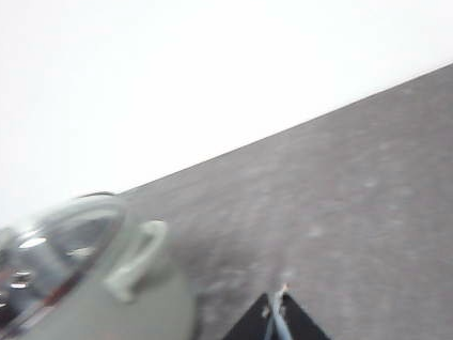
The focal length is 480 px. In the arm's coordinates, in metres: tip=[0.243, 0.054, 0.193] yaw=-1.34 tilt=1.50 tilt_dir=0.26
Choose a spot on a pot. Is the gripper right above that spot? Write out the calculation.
Pot: pixel (86, 331)
Spot straight below the gripper: below the image
Offset right in the image: about -0.175 m
Offset up in the image: about 0.159 m
Image right, in the arm's axes = (cos(yaw), sin(yaw)) = (cos(-1.34), sin(-1.34)) = (0.229, -0.973)
Image up, in the arm's axes = (-sin(yaw), cos(yaw)) = (0.973, 0.229)
Move = offset right * image right + offset up * image up = -0.175 * (0.229, -0.973) + 0.159 * (0.973, 0.229) = (0.115, 0.207) m
Target = tip + move = (0.243, 0.054) + (0.115, 0.207) = (0.358, 0.261) m
Distance to move = sqrt(0.115^2 + 0.207^2) = 0.237 m
Lined up (within 0.02 m)? 0.237 >= 0.02, so no
